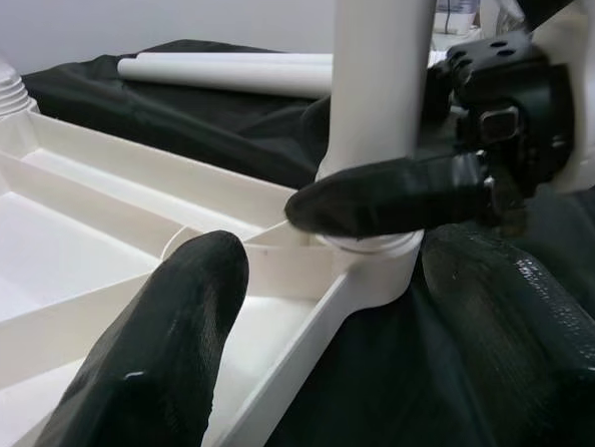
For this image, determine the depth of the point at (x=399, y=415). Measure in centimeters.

About 15.1 cm.

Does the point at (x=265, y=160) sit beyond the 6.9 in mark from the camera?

Yes.

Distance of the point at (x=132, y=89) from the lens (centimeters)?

About 46.1 cm.

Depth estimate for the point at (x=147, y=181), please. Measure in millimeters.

About 282 mm.

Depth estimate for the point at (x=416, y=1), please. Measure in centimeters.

About 12.6 cm.

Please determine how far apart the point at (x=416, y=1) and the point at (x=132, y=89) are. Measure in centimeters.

About 41.2 cm.

